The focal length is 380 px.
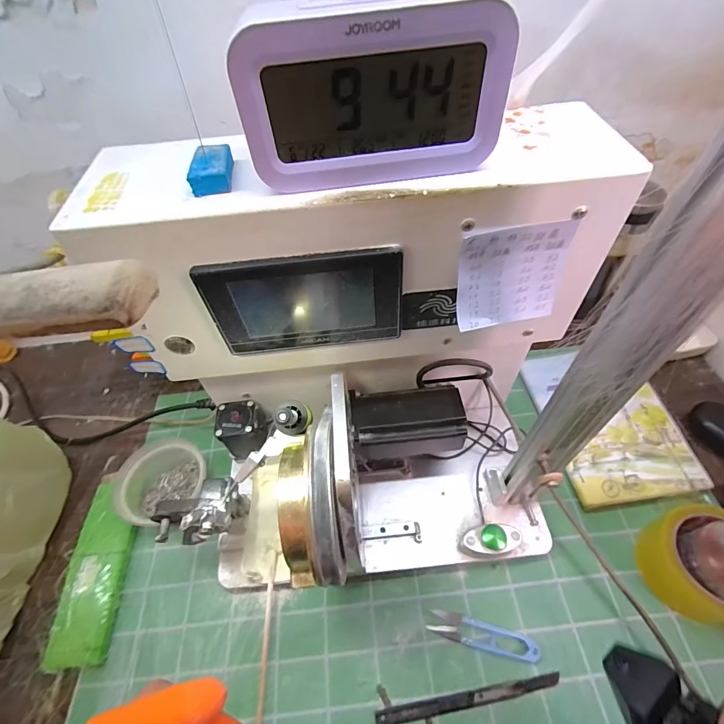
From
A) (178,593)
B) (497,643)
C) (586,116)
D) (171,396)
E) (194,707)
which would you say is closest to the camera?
(194,707)

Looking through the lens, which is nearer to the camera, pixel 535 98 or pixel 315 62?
pixel 315 62

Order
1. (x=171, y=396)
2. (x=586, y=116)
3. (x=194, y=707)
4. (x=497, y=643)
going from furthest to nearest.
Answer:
(x=171, y=396) → (x=497, y=643) → (x=586, y=116) → (x=194, y=707)

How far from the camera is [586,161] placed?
23.0cm

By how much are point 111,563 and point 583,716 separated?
49.0cm

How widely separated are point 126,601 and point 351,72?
51.5 centimetres

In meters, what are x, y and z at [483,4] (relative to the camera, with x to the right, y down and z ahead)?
(0.054, -0.160, 0.172)

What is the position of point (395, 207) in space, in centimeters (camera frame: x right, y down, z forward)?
(1.9, -9.0, 22.6)

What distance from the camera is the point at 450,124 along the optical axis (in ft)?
0.689

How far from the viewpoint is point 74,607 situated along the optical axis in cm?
40.0

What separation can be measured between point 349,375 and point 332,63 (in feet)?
0.879

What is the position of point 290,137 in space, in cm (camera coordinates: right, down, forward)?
(-3.8, -12.0, 20.6)

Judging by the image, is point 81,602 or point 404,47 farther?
point 81,602

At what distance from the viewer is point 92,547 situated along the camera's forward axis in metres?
0.434

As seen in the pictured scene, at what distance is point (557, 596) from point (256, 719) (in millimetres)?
306

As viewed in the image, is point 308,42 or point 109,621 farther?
point 109,621

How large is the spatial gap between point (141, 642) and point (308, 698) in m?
0.178

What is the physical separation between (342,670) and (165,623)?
0.618 feet

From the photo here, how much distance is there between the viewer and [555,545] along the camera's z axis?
413mm

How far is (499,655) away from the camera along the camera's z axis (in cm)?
36.1

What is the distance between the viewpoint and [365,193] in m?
0.221

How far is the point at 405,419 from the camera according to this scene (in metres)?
0.384

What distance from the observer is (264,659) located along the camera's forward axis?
36.3 cm
